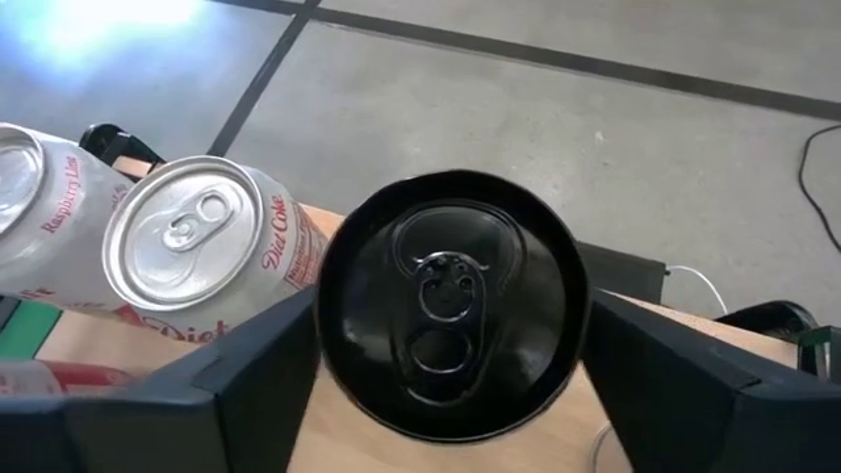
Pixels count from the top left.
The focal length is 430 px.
Find the gripper displacement, left-right and up-down in the camera view, that aligns it with the silver diet coke can at (199, 243). (Unit: centimetres) Answer: Left by 8 cm / up by 1 cm
How far are the pincers' tips from the tall dark-topped metal can at (447, 302)? (Unit: centimetres) Answer: 2 cm
How far forward is the silver diet coke can at (199, 243), measured from the fingertips along where the gripper points? (Unit: centimetres) Answer: 3 cm
